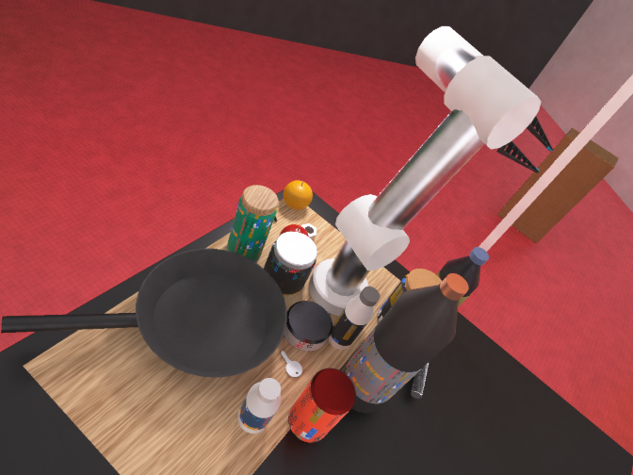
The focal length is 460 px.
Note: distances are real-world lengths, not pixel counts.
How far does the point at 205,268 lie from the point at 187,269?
32 millimetres

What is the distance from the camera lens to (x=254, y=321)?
2.607 feet

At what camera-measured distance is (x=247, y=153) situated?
237.6cm

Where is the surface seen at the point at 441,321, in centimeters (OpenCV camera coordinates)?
(15.7, 10.6, 57.8)

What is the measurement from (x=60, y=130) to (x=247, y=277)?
66.92 inches

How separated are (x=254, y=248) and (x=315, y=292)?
0.454 feet

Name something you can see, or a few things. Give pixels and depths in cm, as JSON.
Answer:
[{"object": "bottle", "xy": [260, 405], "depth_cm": 62.0}, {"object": "jar", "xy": [291, 261], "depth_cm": 78.9}, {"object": "can", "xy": [307, 325], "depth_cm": 78.6}]

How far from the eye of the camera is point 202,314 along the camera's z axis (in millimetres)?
773

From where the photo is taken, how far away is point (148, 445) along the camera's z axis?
0.62 m

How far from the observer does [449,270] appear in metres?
0.82

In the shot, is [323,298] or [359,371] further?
[323,298]

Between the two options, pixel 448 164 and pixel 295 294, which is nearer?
pixel 448 164

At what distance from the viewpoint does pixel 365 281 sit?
894 millimetres

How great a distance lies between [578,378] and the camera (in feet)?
6.83

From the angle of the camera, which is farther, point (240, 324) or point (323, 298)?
point (323, 298)

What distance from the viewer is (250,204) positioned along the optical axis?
0.77 meters

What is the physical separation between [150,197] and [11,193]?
504 mm

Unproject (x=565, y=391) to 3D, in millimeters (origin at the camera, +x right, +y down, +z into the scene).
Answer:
(1086, 672, 2006)
